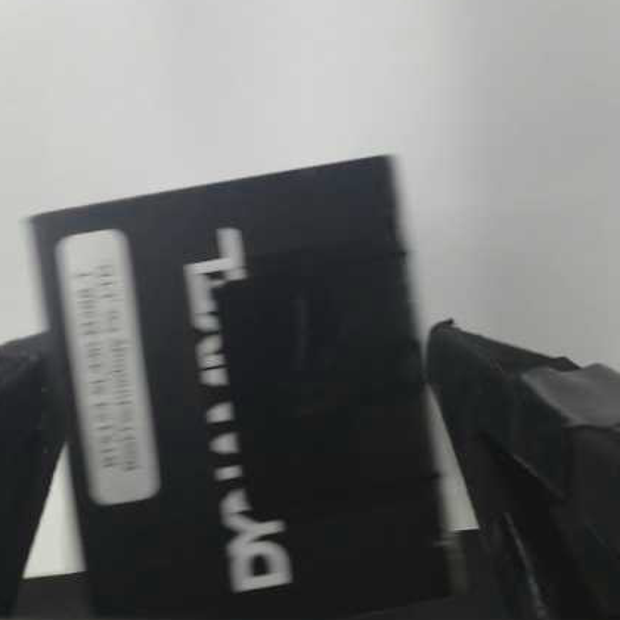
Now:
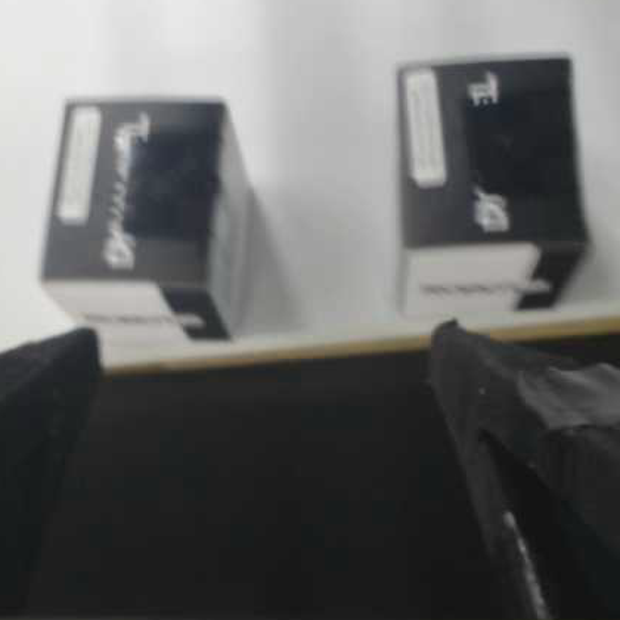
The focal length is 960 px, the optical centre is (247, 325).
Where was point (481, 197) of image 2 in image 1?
out of view
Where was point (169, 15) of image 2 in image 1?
out of view
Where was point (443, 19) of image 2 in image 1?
out of view
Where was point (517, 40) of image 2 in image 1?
out of view
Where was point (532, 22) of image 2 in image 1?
out of view
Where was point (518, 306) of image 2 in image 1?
out of view
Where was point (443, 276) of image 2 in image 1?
out of view
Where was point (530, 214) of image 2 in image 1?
out of view
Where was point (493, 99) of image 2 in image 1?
out of view
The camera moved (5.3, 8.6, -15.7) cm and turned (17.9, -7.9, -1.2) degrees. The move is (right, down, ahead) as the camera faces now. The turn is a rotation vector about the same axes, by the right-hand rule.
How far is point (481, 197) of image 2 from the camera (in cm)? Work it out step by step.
Same point in image 1: out of view, so can't triangulate
Depth ≈ 25.7 cm
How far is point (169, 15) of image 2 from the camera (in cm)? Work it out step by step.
Same point in image 1: out of view, so can't triangulate
Depth ≈ 35.1 cm
